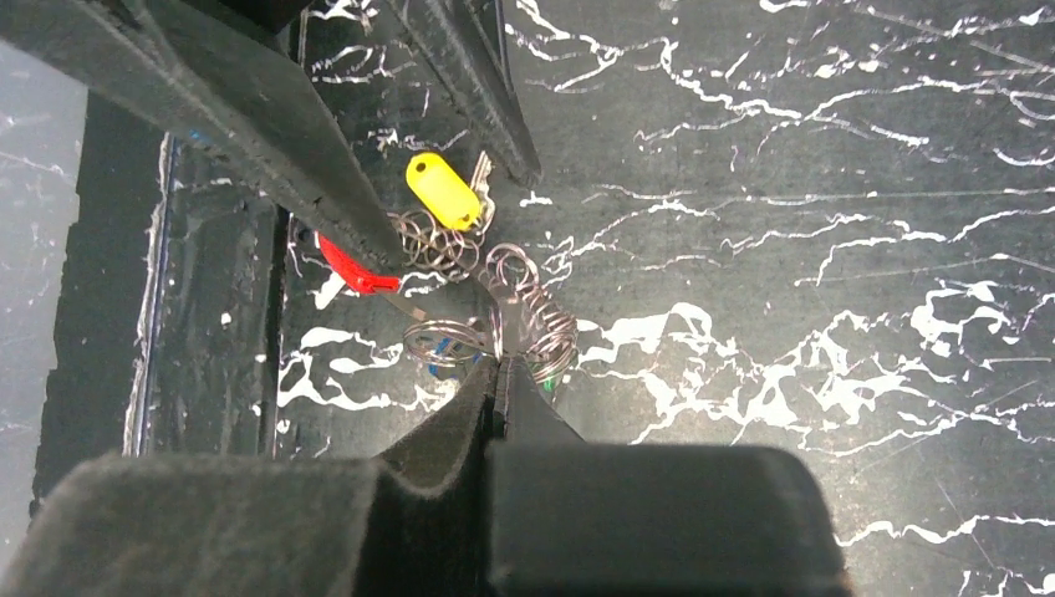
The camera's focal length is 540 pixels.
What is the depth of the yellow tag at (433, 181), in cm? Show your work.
Real span ≈ 4.3 cm
Edges: (412, 158), (471, 223)
Apparent span = √((471 - 412)² + (223 - 158)²) = 88 px
Distance from the camera = focal length × real span / apparent span = 540 × 4.3 / 88 = 26.4 cm
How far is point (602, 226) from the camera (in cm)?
27.1
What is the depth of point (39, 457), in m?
0.274
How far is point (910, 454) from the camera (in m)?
0.240
